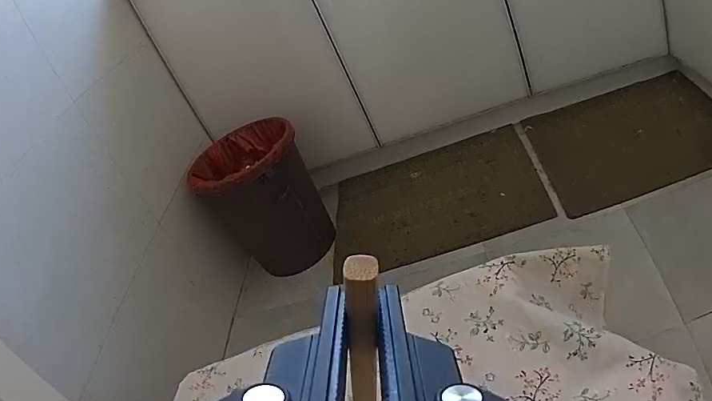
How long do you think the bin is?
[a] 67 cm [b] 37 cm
b
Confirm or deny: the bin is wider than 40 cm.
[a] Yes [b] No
b
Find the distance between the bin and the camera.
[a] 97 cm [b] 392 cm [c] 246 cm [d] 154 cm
a
